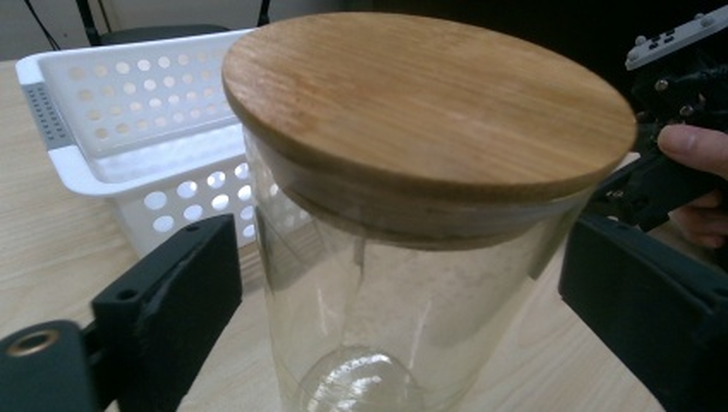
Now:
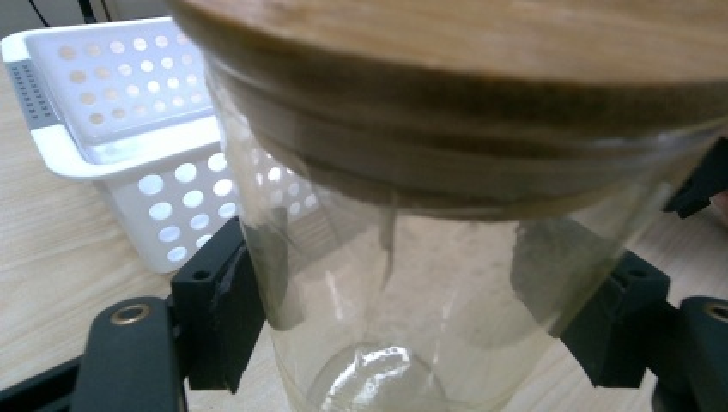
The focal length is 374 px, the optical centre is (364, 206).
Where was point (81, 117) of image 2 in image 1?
[87, 132]
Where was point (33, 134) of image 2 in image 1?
[50, 155]
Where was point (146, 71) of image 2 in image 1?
[149, 89]
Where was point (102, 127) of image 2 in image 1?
[106, 141]
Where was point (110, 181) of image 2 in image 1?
[120, 197]
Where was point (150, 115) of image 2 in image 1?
[151, 130]
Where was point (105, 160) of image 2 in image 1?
[111, 174]
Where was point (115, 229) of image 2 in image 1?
[119, 238]
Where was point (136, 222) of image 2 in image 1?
[141, 233]
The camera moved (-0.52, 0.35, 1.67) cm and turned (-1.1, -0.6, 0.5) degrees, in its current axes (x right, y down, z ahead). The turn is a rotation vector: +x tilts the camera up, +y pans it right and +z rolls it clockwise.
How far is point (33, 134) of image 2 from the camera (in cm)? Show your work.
Match in image 1: (50, 155)
Lens distortion: small
Corrected for the turn = (50, 155) rotated by (1.1, 0.6, -0.5) degrees = (55, 151)
Shift in x = 55 - 33 = 22 px
Pixels from centre = 55 - 364 = -309 px
Depth = (focal length · move right - pixels from centre · move ahead) / shift = (374 · (-0.52) - (-309) · 1.67) / 22 = (-194.48 - (-516.03)) / 22 = 321.55 / 22 = 14.6 cm
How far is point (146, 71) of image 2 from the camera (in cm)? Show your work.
Match in image 1: (149, 89)
Lens distortion: small
Corrected for the turn = (149, 89) rotated by (1.1, 0.6, -0.5) degrees = (152, 84)
Shift in y = 84 - 71 = 13 px
Pixels from centre = 84 - 206 = -122 px
Depth = (focal length · move down - pixels from centre · move ahead) / shift = (374 · 0.35 - (-122) · 1.67) / 13 = (130.9 - (-203.74)) / 13 = 334.64 / 13 = 25.7 cm
